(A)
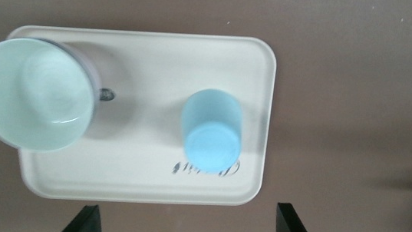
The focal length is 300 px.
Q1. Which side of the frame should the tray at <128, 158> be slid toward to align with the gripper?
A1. Right.

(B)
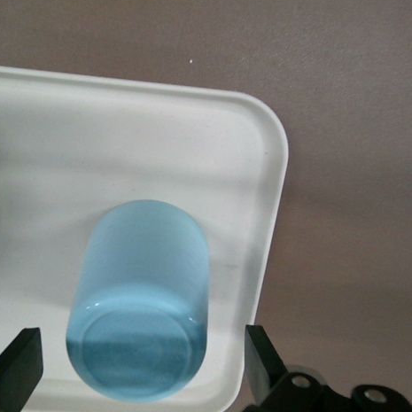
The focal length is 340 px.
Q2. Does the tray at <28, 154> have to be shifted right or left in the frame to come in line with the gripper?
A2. Right.

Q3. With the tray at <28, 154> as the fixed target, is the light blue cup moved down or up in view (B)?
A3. Up.

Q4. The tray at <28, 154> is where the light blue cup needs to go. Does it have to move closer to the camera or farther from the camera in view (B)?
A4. Farther.

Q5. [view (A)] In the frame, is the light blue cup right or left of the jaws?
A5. Right.

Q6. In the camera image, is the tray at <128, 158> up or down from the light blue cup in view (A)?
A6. Down.

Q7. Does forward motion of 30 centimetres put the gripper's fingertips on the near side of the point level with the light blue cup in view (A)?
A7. No.

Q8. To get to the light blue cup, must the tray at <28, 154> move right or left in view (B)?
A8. Right.

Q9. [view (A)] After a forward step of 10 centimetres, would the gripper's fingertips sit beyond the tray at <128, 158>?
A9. No.

